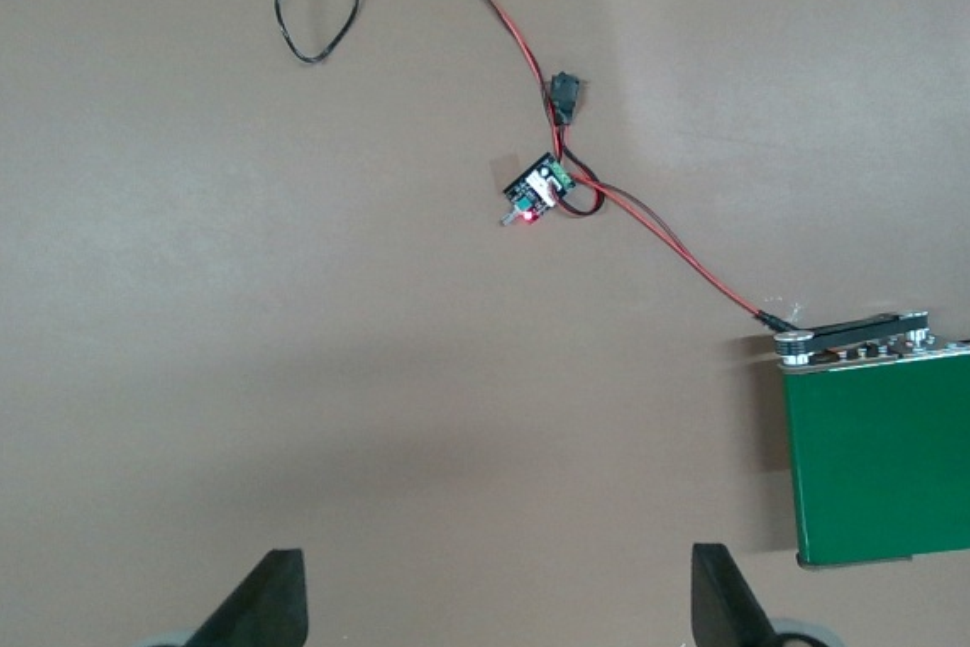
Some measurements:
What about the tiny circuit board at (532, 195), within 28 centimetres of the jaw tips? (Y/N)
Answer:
N
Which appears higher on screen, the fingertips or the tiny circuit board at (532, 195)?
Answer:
the tiny circuit board at (532, 195)
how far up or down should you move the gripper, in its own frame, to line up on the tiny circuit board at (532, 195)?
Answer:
up 12.5 centimetres
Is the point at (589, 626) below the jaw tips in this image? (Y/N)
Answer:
Y
